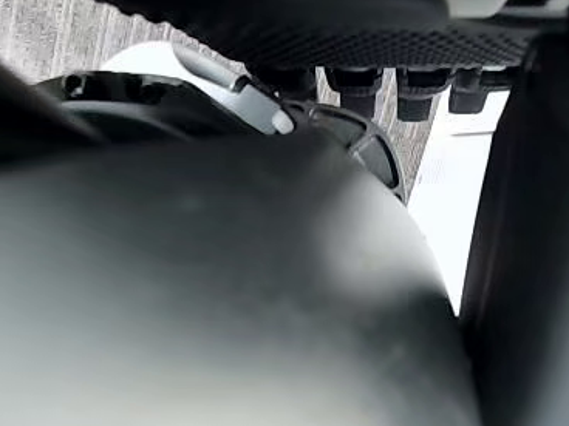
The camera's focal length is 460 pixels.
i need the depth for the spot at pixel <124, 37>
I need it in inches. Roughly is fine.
23 inches
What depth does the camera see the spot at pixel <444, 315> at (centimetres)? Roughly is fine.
8 centimetres
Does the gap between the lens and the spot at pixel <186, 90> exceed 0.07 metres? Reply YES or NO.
YES
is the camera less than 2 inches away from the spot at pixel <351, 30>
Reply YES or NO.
NO
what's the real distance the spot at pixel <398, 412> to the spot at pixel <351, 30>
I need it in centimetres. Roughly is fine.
5 centimetres
